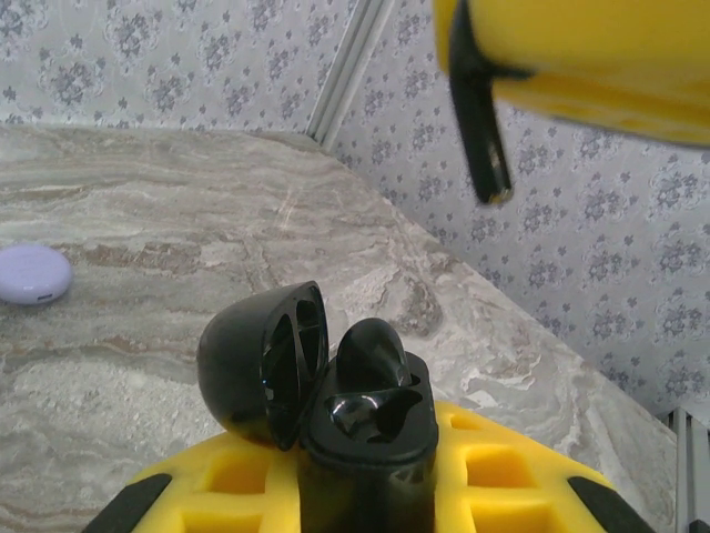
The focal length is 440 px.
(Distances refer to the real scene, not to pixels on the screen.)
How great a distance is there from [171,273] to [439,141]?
0.502m

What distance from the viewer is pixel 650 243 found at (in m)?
0.577

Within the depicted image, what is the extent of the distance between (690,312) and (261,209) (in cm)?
57.0

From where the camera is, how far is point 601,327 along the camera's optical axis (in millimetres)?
634

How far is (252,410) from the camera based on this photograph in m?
0.060

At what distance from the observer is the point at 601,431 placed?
0.471 meters

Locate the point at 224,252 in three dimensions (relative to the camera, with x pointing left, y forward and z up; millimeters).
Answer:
(133, 427, 14)

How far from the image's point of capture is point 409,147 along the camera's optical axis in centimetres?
75.4

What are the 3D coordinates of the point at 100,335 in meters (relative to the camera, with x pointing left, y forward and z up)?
(0.180, 0.298, -0.047)

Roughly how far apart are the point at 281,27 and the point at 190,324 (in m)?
0.501

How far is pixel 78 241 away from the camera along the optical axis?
35.4 centimetres

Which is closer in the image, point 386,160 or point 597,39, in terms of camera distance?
point 597,39

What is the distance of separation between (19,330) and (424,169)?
610 mm

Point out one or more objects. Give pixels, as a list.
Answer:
- glossy black charging case (366, 440)

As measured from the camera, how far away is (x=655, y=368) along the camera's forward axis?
0.605 metres

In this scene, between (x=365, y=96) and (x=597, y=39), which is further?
(x=365, y=96)

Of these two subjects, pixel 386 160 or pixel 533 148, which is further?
pixel 386 160

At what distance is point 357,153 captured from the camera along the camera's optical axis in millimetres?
821
